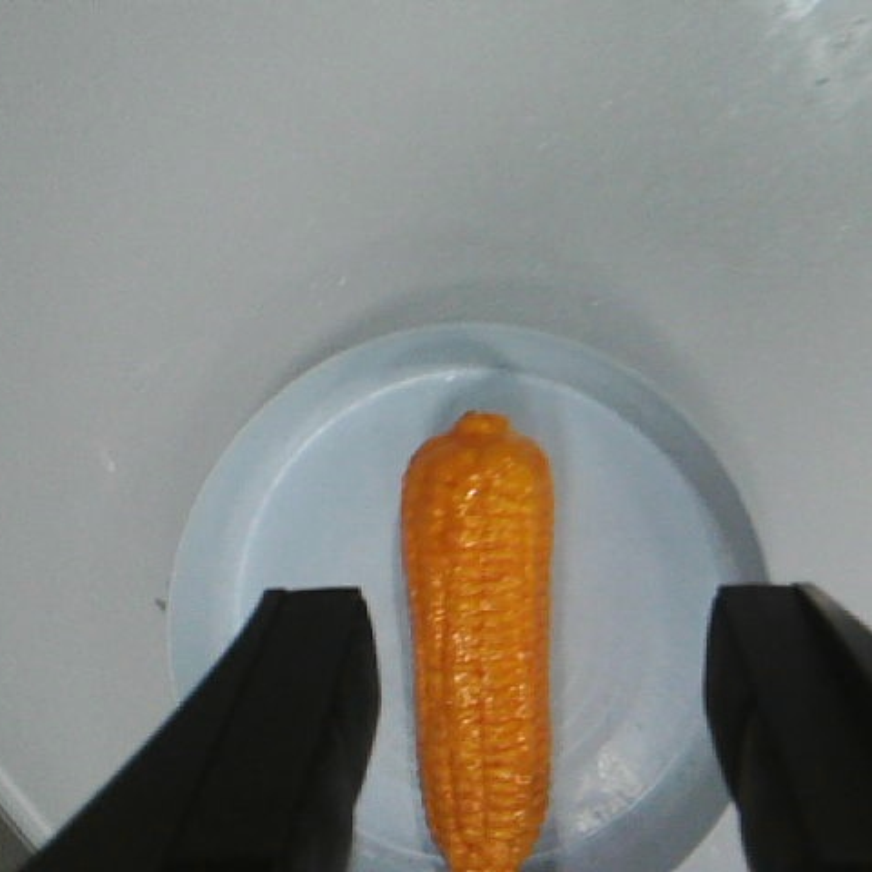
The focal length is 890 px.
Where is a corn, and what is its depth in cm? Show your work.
Position in the image: (478, 489)
Opposite edges: (415, 642), (547, 642)
Span in the image = 547 − 415 = 132 px
Real span ≈ 3.7 cm
Depth = focal length × real span ÷ span in the image = 890 × 3.7 ÷ 132 = 24.9 cm
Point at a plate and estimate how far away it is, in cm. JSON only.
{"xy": [297, 509], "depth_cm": 28.7}
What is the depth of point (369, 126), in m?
0.283
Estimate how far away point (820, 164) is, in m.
0.273
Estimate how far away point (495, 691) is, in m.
0.245
